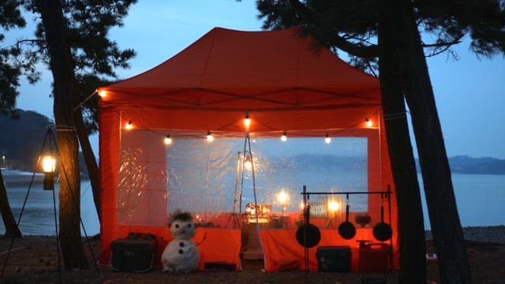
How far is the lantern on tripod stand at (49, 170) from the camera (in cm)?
590.2
